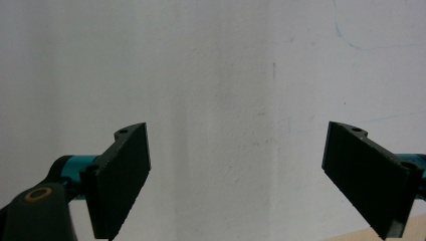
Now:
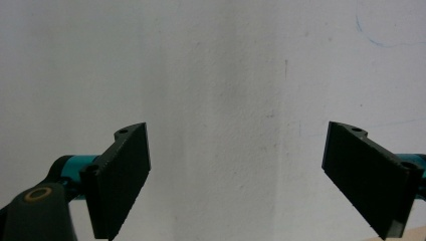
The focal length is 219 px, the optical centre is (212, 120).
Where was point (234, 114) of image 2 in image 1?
[228, 113]
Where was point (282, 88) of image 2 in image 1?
[272, 88]
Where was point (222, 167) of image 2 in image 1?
[218, 161]
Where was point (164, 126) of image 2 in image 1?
[164, 124]
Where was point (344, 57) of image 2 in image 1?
[326, 60]
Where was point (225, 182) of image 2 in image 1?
[222, 176]
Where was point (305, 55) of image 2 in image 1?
[291, 58]
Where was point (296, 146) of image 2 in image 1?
[287, 141]
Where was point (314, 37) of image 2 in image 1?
[299, 42]
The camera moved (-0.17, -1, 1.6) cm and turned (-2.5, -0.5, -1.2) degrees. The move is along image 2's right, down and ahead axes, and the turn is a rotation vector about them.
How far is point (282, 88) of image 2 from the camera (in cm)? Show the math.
Match in image 1: (272, 88)
Lens distortion: small
With the camera's turn undone = (272, 88) rotated by (2.5, 0.5, 1.2) degrees = (275, 79)
Parallax in y = 79 − 88 = -9 px, too small to triangulate
Estimated depth ≈ 17.7 cm
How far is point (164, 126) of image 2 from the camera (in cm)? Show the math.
Match in image 1: (164, 124)
Lens distortion: small
With the camera's turn undone = (164, 124) rotated by (2.5, 0.5, 1.2) degrees = (166, 113)
Parallax in y = 113 − 126 = -13 px
Pixels from centre = 113 − 120 = -7 px
Depth = (focal length × move down − pixels from centre × move ahead) ÷ parallax = (219 × (-1) − (-7) × 1.6) ÷ (-13) = (-219 − (-11.2)) ÷ (-13) = -207.8 ÷ (-13) = 16.0 cm
